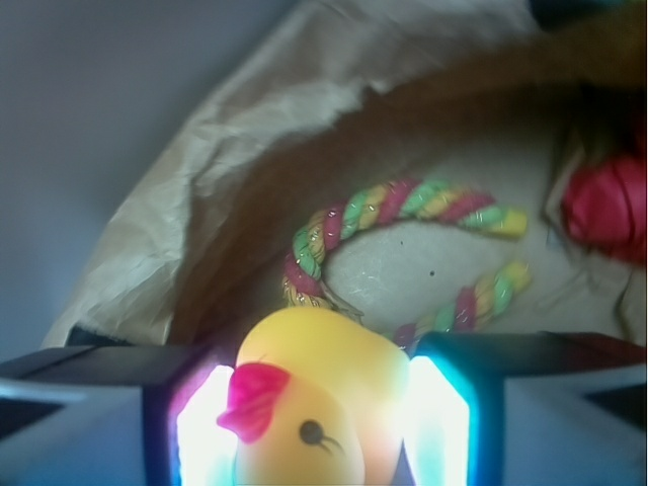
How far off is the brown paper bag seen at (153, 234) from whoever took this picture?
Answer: About 86mm.
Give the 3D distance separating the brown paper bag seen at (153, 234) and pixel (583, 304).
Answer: About 169mm.
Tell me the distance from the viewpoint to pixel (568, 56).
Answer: About 86mm.
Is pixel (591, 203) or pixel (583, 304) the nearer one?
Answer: Pixel (591, 203).
